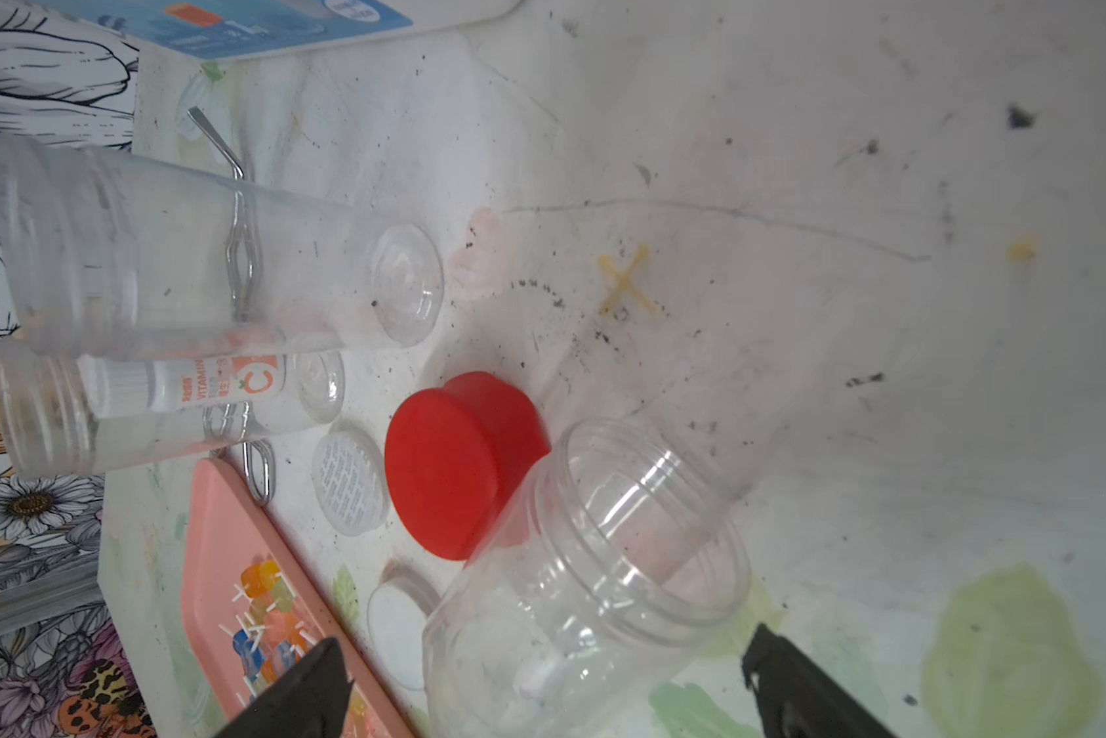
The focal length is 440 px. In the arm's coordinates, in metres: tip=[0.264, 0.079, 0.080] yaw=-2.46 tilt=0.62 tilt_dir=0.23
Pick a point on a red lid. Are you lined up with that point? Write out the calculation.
Red lid: at (466, 439)
Going straight down, the gripper lands at: (666, 524)
Error right in the image ~ -0.066 m
Error up in the image ~ 0.024 m
Image right, in the arm's axes = (cos(yaw), sin(yaw)) = (cos(-2.46), sin(-2.46)) = (-0.777, -0.630)
Image up, in the arm's axes = (-sin(yaw), cos(yaw)) = (0.630, -0.777)
Move = error right * image right + error up * image up = -0.066 * (-0.777, -0.630) + 0.024 * (0.630, -0.777) = (0.066, 0.023) m
Goal = tip + move = (0.264, 0.079) + (0.066, 0.023) = (0.330, 0.102) m
Length of the move = sqrt(0.066**2 + 0.023**2) = 0.070 m
Lined up (within 0.02 m)? 0.070 >= 0.02, so no
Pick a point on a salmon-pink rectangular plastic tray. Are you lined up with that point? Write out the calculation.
Salmon-pink rectangular plastic tray: at (255, 611)
Going straight down, the gripper lands at: (666, 524)
Error right in the image ~ -0.311 m
Error up in the image ~ -0.148 m
Image right, in the arm's axes = (cos(yaw), sin(yaw)) = (cos(-2.46), sin(-2.46)) = (-0.777, -0.630)
Image up, in the arm's axes = (-sin(yaw), cos(yaw)) = (0.630, -0.777)
Move = error right * image right + error up * image up = -0.311 * (-0.777, -0.630) + (-0.148) * (0.630, -0.777) = (0.148, 0.311) m
Goal = tip + move = (0.264, 0.079) + (0.148, 0.311) = (0.412, 0.390) m
Length of the move = sqrt(0.148**2 + 0.311**2) = 0.344 m
Lined up (within 0.02 m)? 0.344 >= 0.02, so no
